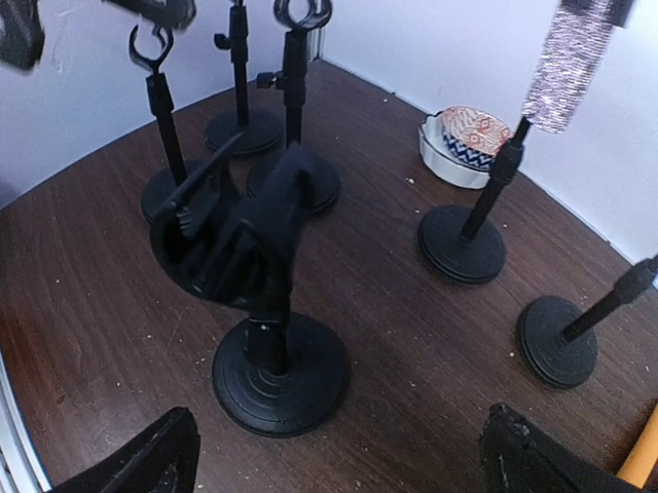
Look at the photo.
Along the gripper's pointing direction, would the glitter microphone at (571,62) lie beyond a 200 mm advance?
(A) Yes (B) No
(B)
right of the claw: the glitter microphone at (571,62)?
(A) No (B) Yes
(B)
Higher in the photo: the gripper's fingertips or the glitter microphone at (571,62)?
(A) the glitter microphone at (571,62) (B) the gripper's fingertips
(A)
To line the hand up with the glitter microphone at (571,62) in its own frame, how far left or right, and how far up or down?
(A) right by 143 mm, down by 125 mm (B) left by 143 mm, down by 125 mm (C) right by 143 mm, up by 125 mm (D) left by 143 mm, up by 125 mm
(C)
